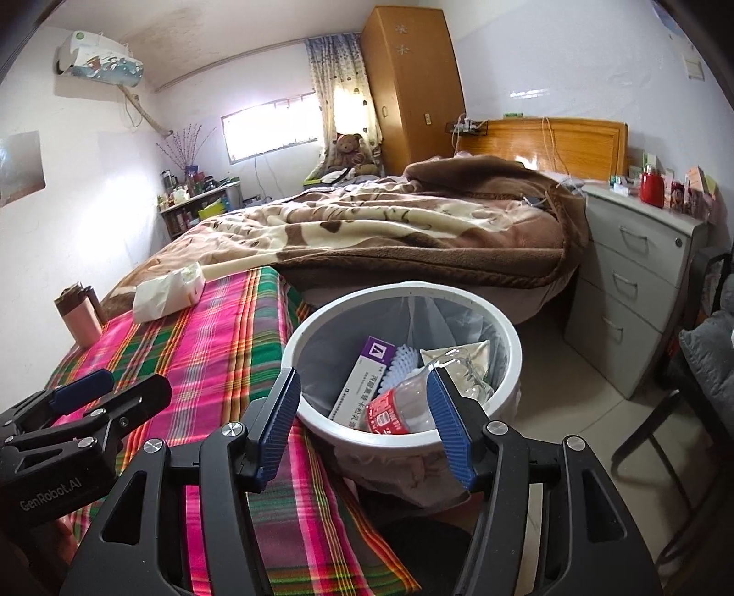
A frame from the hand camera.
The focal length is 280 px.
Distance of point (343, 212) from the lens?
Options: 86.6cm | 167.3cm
86.6cm
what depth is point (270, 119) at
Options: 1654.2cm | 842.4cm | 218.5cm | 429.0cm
218.5cm
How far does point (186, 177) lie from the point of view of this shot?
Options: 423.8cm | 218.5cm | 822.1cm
218.5cm
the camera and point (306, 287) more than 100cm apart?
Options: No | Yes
No
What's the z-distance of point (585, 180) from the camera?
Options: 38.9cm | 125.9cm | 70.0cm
70.0cm
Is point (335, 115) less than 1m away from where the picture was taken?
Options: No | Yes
No
